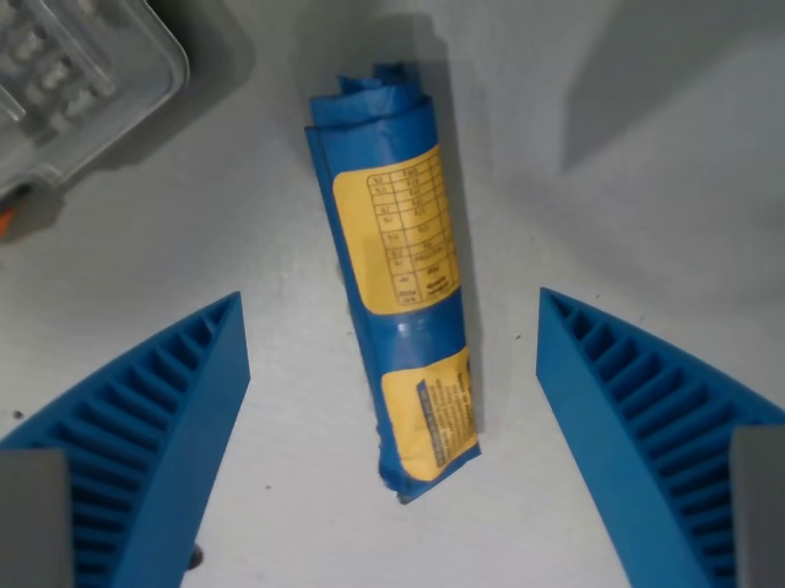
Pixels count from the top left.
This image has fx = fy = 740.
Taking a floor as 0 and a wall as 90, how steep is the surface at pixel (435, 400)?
about 12°
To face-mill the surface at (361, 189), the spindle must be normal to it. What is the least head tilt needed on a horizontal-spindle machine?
about 71°
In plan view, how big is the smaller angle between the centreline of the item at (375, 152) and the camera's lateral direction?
about 80°
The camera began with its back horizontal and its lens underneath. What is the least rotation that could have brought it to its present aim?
about 25°
